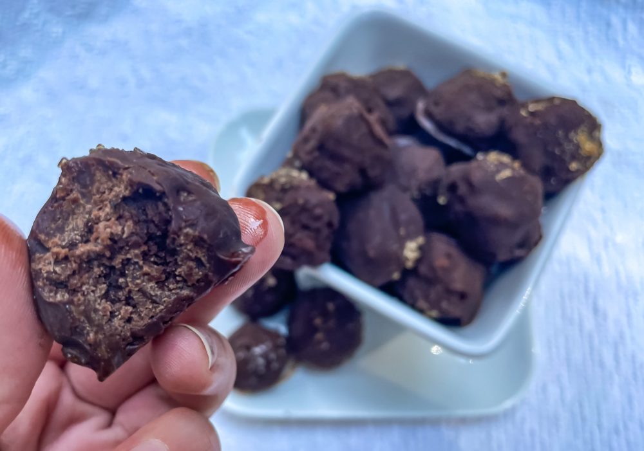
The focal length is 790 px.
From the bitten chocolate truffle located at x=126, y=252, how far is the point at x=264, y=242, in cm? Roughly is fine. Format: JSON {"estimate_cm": 3}
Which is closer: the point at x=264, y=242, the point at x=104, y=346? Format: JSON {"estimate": "point at x=104, y=346"}
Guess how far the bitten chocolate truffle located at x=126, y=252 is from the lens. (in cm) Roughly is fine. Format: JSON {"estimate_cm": 12}
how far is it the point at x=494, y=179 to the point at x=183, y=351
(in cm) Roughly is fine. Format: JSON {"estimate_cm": 7}
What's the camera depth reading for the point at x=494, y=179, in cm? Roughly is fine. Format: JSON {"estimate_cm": 16}
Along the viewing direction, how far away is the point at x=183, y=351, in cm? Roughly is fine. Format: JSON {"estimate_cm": 13}
